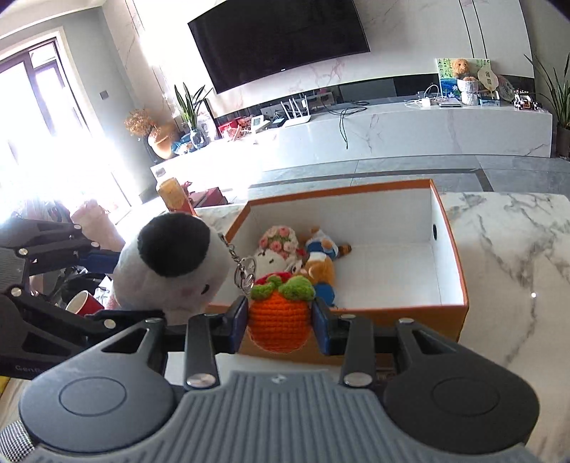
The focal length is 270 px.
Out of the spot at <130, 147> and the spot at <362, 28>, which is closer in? The spot at <362, 28>.
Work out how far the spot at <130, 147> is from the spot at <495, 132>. 3.08 m.
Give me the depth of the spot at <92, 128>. 2.02 m.
